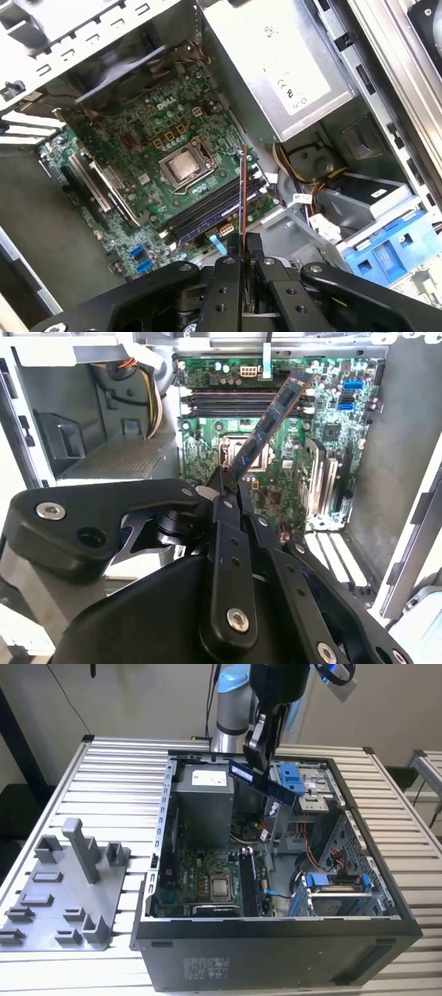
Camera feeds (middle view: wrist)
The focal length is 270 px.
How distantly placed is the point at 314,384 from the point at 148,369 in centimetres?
20.1

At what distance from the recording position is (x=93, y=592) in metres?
0.066

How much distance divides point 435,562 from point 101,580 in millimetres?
331

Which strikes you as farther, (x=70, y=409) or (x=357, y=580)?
(x=357, y=580)

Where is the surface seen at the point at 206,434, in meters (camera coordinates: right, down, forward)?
(-0.019, -0.084, 0.364)

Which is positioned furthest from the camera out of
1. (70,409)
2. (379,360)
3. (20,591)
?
(379,360)

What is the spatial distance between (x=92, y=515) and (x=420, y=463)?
0.977ft

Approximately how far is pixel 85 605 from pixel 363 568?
37.9 cm

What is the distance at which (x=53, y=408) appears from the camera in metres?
0.240

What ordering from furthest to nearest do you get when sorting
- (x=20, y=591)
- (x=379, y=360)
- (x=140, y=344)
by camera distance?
1. (x=379, y=360)
2. (x=140, y=344)
3. (x=20, y=591)

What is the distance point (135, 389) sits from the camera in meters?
0.349

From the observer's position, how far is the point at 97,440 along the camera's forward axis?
34.4cm

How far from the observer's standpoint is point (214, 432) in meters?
0.363

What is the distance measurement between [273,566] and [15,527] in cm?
7.2

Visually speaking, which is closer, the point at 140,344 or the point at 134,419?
the point at 140,344

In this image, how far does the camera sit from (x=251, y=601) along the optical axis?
0.229 ft

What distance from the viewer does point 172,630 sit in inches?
2.37

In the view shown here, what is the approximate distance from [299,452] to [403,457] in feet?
0.373

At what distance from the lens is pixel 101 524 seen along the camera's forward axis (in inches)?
2.88

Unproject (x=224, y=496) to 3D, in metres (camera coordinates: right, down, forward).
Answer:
(0.002, 0.000, 0.132)

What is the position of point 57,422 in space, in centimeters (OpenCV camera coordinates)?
(-13.4, -6.1, 22.2)

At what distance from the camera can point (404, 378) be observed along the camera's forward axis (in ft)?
0.930
